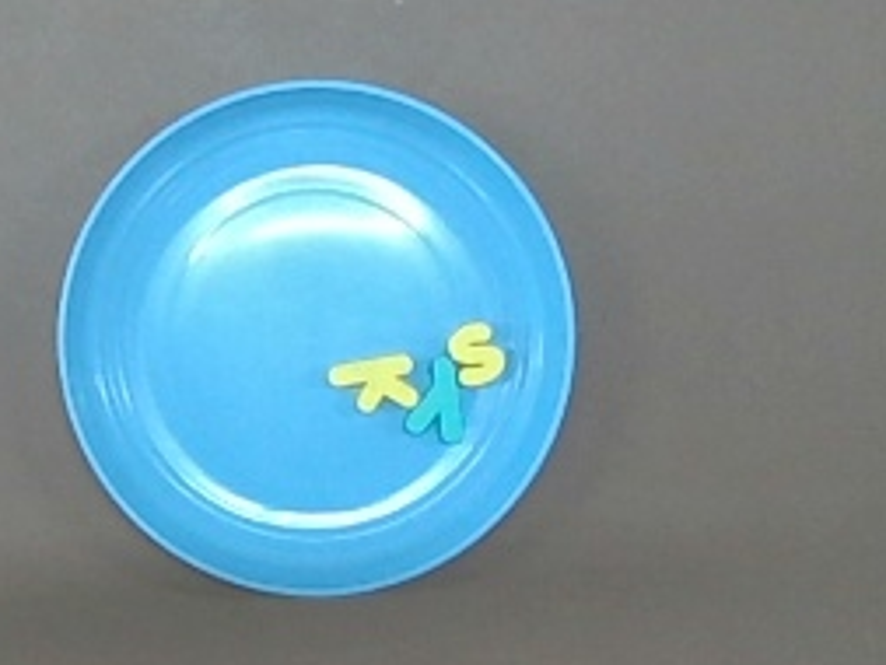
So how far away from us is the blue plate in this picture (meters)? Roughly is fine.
around 0.54 m
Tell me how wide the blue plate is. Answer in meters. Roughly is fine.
around 0.20 m
